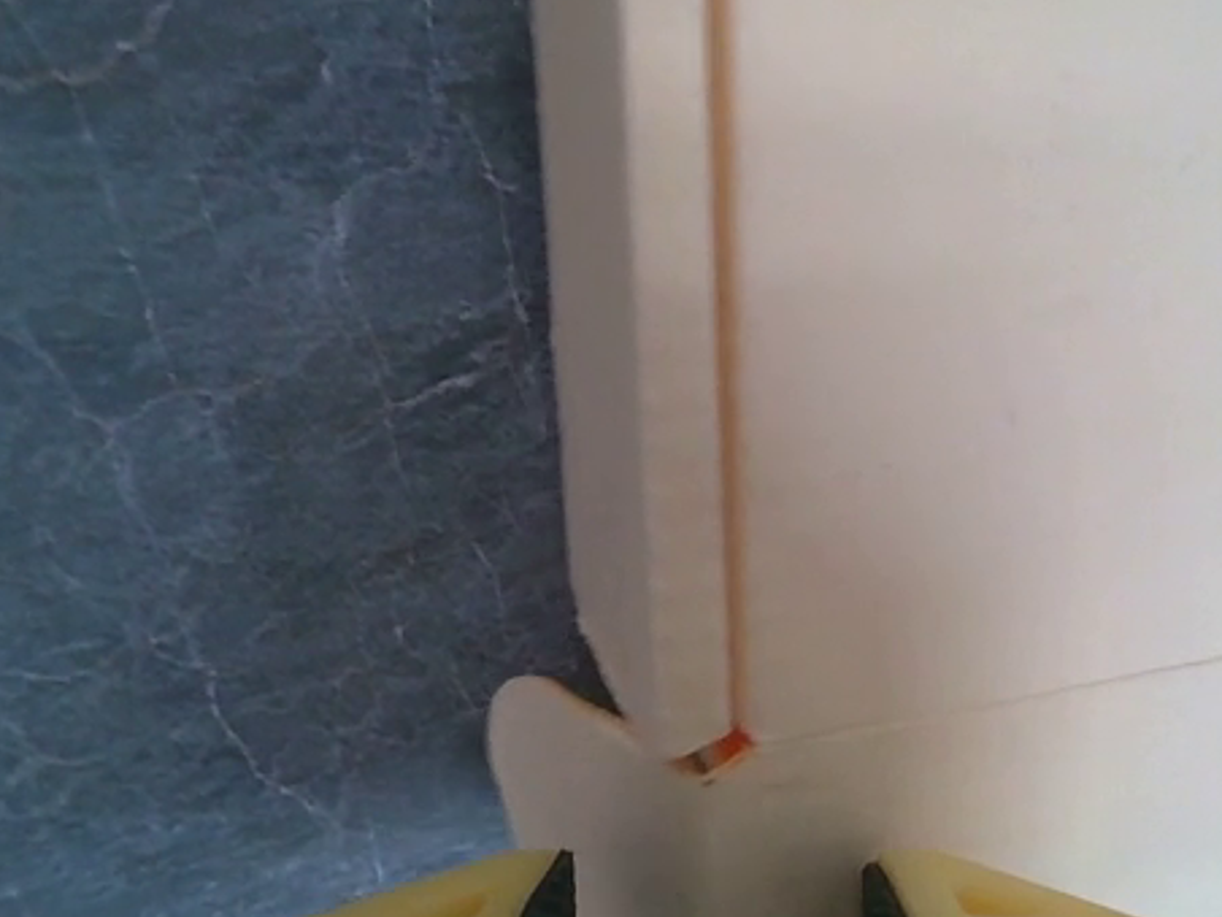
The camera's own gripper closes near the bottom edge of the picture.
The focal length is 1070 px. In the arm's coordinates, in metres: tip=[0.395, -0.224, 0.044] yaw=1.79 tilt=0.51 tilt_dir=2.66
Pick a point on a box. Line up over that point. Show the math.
Box: at (1126, 315)
Where the gripper would land: (719, 899)
Offset right in the picture ≈ 0.034 m
Offset up in the picture ≈ 0.051 m
Picture right, in the arm's axes = (cos(yaw), sin(yaw)) = (cos(1.79), sin(1.79)) = (-0.217, 0.976)
Picture up, in the arm's axes = (-sin(yaw), cos(yaw)) = (-0.976, -0.217)
Move = offset right × picture right + offset up × picture up = 0.034 × (-0.217, 0.976) + 0.051 × (-0.976, -0.217) = (-0.057, 0.022) m
Goal = tip + move = (0.395, -0.224) + (-0.057, 0.022) = (0.338, -0.202) m
Distance to move = √((-0.057)² + 0.022²) = 0.061 m
Lined up before moving (within 0.02 m)? 0.061 ≥ 0.02, so no
